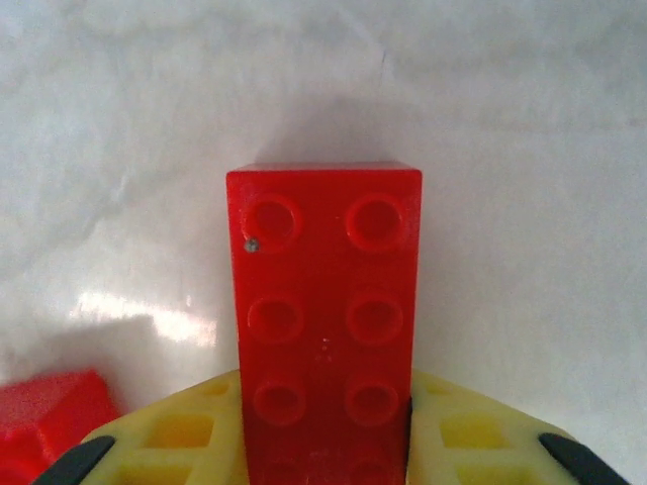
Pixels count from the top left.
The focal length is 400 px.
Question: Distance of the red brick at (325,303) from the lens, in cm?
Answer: 6.5

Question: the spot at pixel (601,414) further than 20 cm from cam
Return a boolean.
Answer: false

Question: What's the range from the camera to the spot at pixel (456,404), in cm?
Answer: 7.3

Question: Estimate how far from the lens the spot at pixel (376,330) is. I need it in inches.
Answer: 2.6

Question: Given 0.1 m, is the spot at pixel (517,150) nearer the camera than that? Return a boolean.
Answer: true

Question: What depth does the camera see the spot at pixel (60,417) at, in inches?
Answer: 3.2

